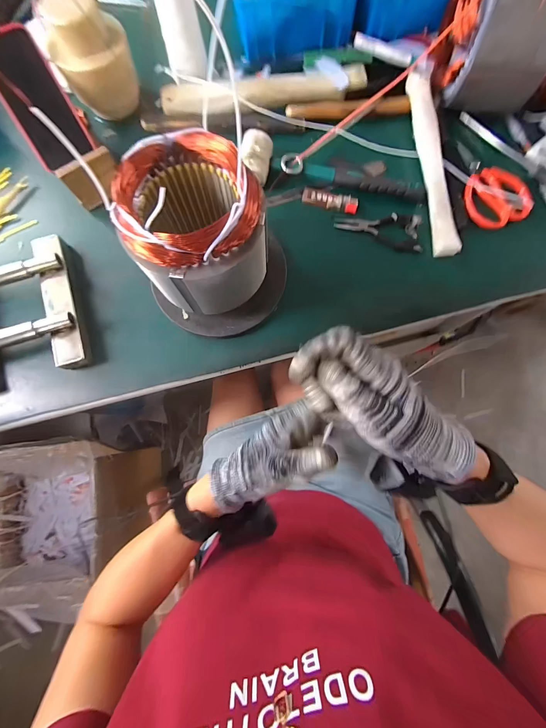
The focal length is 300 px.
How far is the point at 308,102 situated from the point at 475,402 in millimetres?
1082

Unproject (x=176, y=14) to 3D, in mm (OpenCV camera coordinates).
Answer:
(-139, -507, 434)

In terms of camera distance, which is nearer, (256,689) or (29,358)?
(256,689)

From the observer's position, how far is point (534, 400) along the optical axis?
3.830 ft

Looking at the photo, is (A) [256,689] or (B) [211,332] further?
(B) [211,332]

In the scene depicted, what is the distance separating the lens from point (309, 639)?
0.681ft

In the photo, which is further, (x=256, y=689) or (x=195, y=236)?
(x=195, y=236)

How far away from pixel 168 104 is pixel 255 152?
0.18 metres

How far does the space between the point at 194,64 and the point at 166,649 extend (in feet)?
2.47

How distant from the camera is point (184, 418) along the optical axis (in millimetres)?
1091

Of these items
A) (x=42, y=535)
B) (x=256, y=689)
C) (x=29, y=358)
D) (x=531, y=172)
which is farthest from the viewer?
(x=42, y=535)

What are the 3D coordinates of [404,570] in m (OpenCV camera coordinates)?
(0.188, 0.297, 0.430)

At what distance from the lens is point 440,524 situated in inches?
19.80

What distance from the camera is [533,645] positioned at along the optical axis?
0.23m

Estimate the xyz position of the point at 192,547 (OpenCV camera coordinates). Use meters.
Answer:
(-0.081, 0.184, 0.301)

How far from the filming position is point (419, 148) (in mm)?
472

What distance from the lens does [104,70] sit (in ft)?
1.51

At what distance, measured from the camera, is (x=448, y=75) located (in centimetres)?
44.5

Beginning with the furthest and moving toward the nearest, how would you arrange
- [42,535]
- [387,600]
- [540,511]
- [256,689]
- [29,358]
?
[42,535], [29,358], [540,511], [387,600], [256,689]

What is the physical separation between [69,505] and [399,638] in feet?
3.11

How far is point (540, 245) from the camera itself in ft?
1.44

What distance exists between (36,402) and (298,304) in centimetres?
40.0

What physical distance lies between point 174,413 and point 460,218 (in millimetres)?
989
